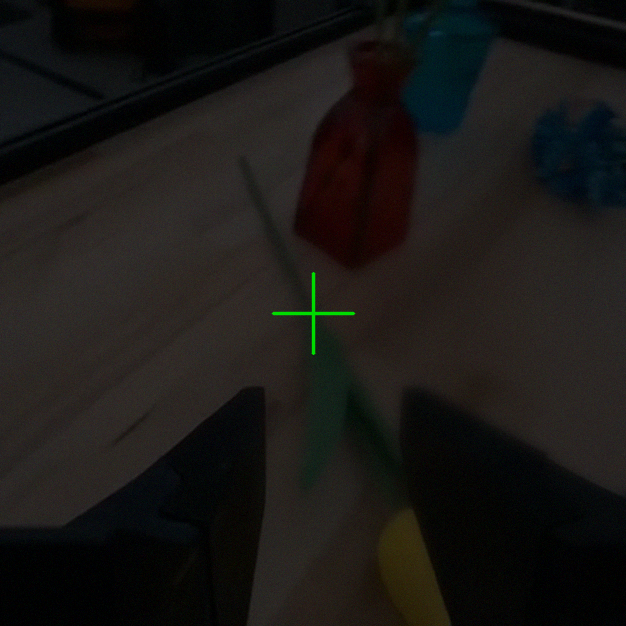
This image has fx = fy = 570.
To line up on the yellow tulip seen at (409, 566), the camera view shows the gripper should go down.
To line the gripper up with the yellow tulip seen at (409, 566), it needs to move 2.9 cm right.
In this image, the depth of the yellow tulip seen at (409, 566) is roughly 17.9 cm.
